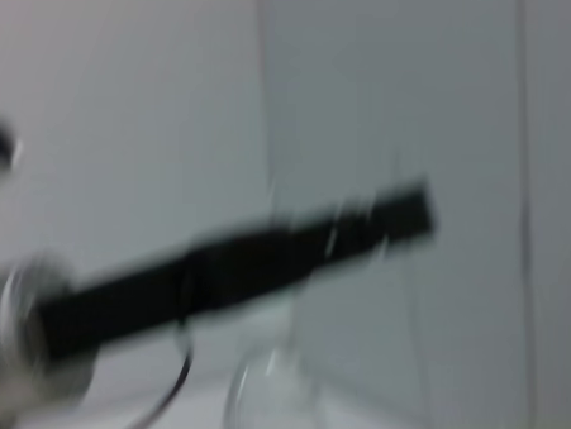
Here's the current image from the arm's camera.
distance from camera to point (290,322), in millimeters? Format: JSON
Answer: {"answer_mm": 438}
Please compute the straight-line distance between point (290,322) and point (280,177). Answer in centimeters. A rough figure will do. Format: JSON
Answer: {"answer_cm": 46}
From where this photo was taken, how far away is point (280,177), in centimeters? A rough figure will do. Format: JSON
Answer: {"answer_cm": 89}
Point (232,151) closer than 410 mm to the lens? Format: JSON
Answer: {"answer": false}
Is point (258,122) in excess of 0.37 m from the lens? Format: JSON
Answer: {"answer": true}
